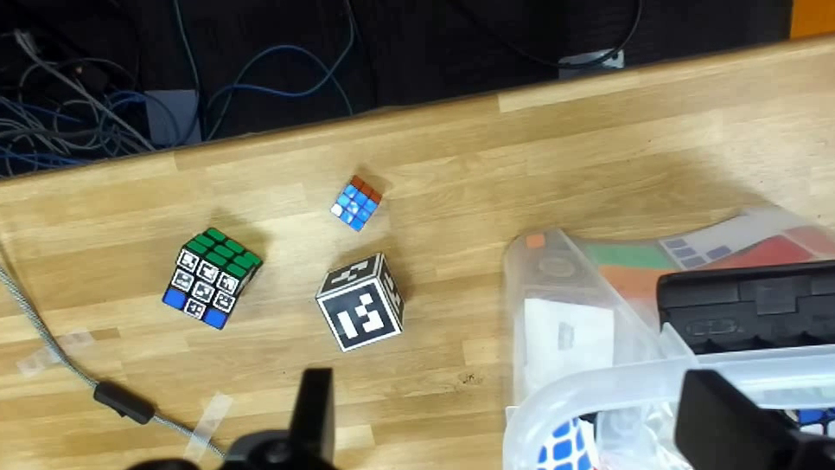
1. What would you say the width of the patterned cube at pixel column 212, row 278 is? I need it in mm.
58
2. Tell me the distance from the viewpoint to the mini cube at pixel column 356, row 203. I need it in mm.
517
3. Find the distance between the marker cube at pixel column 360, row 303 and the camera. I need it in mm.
517
